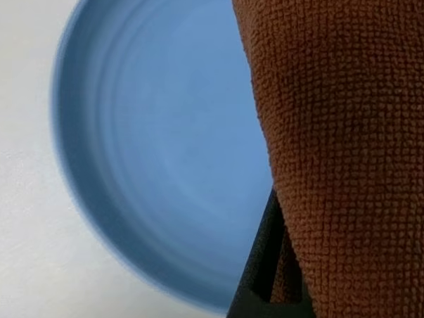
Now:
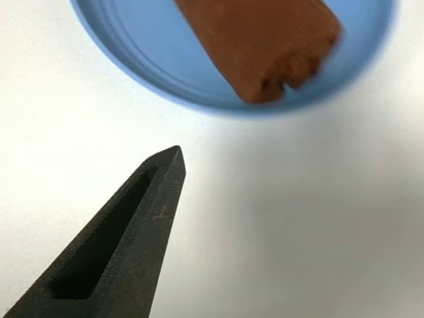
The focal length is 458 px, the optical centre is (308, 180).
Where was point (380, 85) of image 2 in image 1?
hidden
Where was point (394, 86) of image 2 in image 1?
hidden
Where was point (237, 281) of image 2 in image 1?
out of view
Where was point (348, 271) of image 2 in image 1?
out of view
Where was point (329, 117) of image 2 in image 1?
hidden
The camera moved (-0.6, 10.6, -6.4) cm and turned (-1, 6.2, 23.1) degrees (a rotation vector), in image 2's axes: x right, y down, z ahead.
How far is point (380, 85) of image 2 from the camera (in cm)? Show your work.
Same point in image 1: hidden, so can't triangulate
Estimated depth ≈ 32.4 cm
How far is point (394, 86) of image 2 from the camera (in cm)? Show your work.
Same point in image 1: hidden, so can't triangulate
Estimated depth ≈ 32.7 cm
